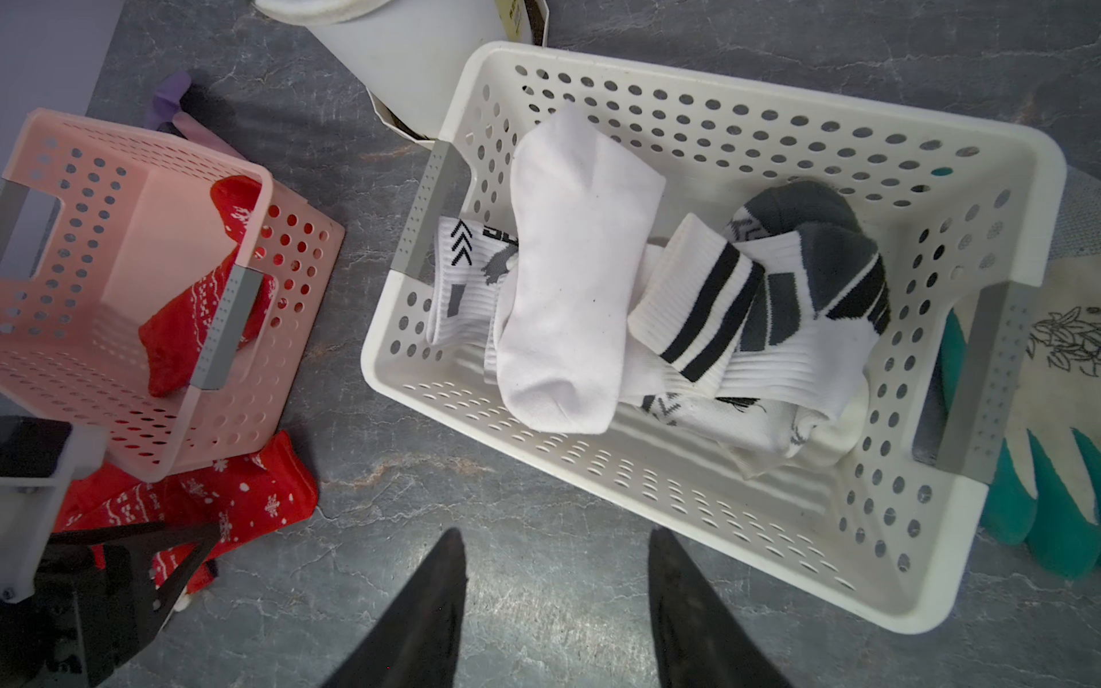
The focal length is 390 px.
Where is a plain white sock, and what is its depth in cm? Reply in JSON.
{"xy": [586, 192], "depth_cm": 22.0}
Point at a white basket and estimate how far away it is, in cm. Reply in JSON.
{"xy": [949, 184], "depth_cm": 20.0}
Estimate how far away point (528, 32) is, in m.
0.30
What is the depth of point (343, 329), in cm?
32.6
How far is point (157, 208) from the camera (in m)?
0.39
